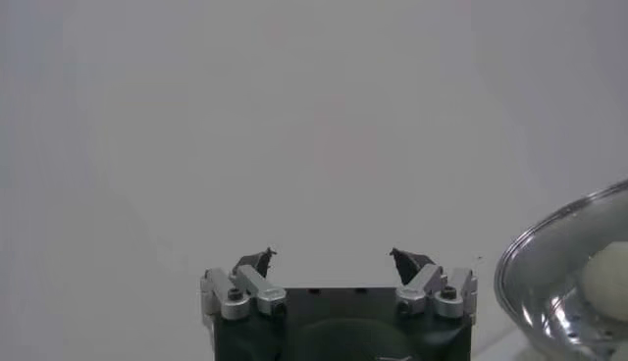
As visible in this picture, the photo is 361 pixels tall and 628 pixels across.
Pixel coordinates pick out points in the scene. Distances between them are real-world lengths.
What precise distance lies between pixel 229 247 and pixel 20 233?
29.8 centimetres

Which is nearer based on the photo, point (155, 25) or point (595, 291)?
point (595, 291)

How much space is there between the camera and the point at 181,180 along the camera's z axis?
1.604ft

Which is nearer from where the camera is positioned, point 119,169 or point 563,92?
point 119,169

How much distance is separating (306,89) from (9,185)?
1.476ft

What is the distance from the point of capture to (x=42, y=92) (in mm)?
447

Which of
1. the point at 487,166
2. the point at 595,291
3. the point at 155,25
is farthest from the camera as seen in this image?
the point at 487,166

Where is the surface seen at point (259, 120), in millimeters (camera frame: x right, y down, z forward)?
(-86, -95, 498)

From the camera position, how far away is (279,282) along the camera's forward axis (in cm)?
51.7

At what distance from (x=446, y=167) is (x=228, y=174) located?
0.360 m

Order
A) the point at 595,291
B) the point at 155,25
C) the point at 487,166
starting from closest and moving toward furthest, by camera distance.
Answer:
1. the point at 595,291
2. the point at 155,25
3. the point at 487,166

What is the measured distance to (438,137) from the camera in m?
0.542

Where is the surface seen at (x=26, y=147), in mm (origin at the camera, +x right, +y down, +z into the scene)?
(-409, -48, 452)

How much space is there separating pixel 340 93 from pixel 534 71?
1.152ft

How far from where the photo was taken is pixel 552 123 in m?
0.560

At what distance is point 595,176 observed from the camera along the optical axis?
55.9cm

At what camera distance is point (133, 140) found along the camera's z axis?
473 mm

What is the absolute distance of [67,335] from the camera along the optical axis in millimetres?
485

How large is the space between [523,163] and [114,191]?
66.5 centimetres

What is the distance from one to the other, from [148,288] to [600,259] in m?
0.561

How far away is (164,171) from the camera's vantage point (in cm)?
48.4

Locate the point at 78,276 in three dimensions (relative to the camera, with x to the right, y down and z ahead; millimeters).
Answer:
(-358, 142, 481)
